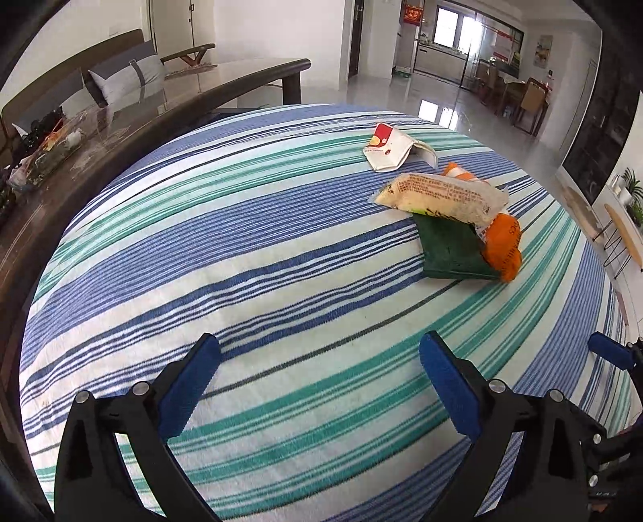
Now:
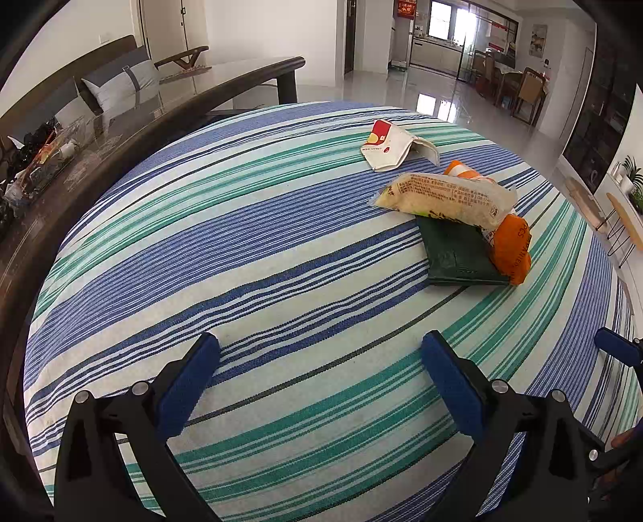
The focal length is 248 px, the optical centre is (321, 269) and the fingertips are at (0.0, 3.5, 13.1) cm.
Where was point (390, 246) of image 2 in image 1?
[388, 240]
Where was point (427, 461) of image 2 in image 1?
[421, 443]
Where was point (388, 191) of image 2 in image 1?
[387, 189]
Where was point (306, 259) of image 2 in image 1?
[309, 249]
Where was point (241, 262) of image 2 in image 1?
[247, 249]
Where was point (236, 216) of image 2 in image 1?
[242, 207]
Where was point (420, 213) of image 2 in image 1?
[417, 211]
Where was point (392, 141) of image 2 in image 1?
[393, 144]
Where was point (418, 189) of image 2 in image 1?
[416, 188]
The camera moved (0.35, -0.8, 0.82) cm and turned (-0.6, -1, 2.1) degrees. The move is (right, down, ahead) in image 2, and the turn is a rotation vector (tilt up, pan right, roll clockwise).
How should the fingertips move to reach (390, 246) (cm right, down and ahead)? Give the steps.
Match in image 1: (388, 240)
Lens distortion: small
With the camera's turn undone = (388, 240) rotated by (0.6, 1, -2.1) degrees = (392, 235)
Parallax in y = 235 - 246 = -11 px
Pixels from centre = 235 - 269 = -34 px
Depth = (focal length * move down - pixels from centre * move ahead) / parallax = (248 * (-0.8) - (-34) * 0.82) / (-11) = (-198.4 - (-27.88)) / (-11) = -170.52 / (-11) = 15.5 cm
Right of the camera = (x - centre x) * depth / focal length = (390 - 321) * 15.5 / 248 = 4.3 cm
Down from the camera = (y - centre y) * depth / focal length = (246 - 269) * 15.5 / 248 = -1.4 cm
Offset = (right, down, depth) - fingertips = (4.3, -1.4, 15.5) - (0.0, 3.5, 13.1) = (4.3, -4.9, 2.4) cm
Would the fingertips close on that exact spot? no
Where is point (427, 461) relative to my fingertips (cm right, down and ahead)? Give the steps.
Match in image 1: (421, 443)
Lens distortion: too large to triangulate
Estimated depth ~ 7.8 cm
Right of the camera ~ 4.7 cm
Down from the camera ~ 8.6 cm
Offset = (right, down, depth) - fingertips = (4.7, 8.6, 7.8) - (0.0, 3.5, 13.1) = (4.7, 5.1, -5.3) cm
Would the fingertips close on that exact spot? no
